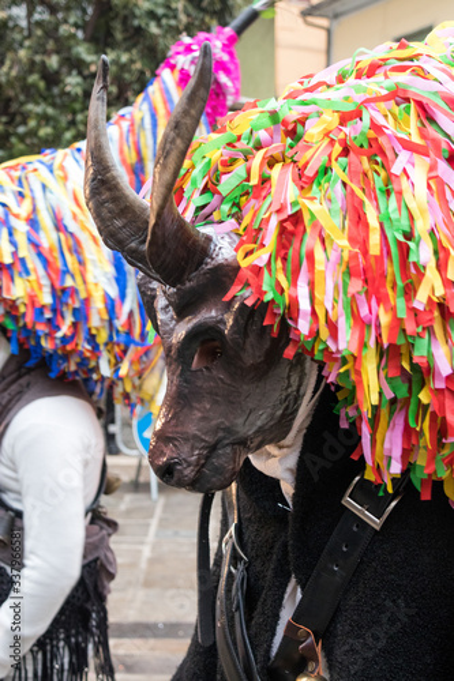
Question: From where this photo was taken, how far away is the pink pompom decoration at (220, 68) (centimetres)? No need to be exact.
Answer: 192 centimetres

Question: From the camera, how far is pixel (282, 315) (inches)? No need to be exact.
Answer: 46 inches

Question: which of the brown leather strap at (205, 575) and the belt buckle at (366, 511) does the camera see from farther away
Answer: the brown leather strap

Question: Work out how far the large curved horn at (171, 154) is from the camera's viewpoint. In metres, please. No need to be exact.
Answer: 1.08 metres

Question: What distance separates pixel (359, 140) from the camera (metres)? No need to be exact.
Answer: 1.14 metres

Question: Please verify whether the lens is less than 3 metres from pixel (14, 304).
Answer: yes

